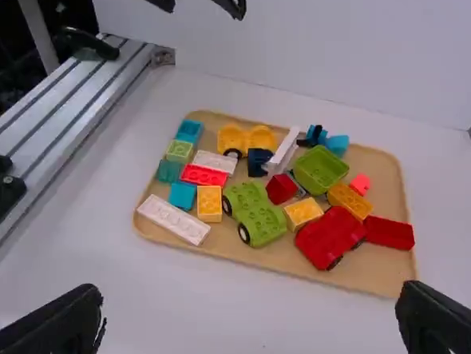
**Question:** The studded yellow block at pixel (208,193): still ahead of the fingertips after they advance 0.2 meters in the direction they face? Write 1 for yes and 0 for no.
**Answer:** 1

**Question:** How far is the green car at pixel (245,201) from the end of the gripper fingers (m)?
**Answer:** 0.33

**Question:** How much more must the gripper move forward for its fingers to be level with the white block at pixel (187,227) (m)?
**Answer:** 0.27

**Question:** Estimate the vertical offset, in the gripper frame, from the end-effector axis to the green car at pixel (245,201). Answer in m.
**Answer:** 0.13 down

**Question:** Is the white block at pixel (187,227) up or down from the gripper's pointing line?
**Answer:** down

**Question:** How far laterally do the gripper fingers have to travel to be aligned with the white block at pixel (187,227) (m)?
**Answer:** 0.08 left

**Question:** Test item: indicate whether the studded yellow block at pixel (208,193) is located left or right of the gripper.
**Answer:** left

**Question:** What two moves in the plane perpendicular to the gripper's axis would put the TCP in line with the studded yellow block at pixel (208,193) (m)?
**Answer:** 0.06 left, then 0.13 down

